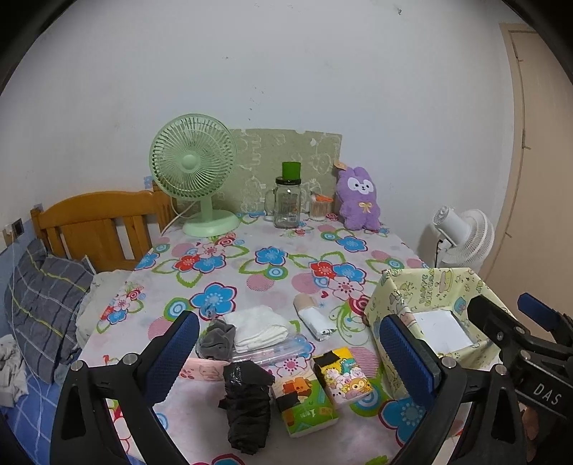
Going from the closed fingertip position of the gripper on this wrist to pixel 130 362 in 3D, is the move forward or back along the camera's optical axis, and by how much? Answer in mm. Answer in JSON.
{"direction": "back", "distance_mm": 72}

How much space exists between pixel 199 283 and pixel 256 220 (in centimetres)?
33.1

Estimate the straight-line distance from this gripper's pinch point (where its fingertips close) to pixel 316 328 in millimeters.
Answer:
182

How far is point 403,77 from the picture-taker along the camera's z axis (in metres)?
0.538

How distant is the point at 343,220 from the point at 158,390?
71.4 cm

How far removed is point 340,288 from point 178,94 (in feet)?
2.424

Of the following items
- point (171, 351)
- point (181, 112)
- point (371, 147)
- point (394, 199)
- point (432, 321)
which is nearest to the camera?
point (171, 351)

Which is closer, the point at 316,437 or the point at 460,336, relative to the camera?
the point at 316,437

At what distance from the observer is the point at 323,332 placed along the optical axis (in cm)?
28.5

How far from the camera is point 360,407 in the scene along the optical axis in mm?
201

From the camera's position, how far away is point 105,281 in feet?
1.646

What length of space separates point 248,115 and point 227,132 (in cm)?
21.7

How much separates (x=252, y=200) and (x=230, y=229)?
16.5cm

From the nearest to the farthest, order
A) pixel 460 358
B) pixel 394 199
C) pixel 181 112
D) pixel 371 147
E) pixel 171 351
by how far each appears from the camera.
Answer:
pixel 171 351 → pixel 460 358 → pixel 181 112 → pixel 371 147 → pixel 394 199

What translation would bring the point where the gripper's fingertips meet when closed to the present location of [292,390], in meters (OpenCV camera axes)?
(0.004, 0.117, 0.075)

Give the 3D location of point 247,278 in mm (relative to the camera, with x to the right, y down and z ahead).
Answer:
(-80, 55, 421)

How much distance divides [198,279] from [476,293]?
0.512 m

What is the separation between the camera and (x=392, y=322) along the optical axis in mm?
98

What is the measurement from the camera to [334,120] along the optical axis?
622 millimetres

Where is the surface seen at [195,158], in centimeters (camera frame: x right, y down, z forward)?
(-20.7, -20.3, 42.8)

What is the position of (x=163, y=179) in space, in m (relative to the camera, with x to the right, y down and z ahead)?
(-0.306, -0.171, 0.454)

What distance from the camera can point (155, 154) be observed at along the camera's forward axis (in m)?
0.414

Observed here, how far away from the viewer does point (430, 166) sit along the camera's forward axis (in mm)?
717

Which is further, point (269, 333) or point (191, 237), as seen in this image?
point (191, 237)

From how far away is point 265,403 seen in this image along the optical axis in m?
0.193

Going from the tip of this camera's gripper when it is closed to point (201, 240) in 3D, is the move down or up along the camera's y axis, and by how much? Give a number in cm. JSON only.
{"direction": "up", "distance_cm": 6.1}
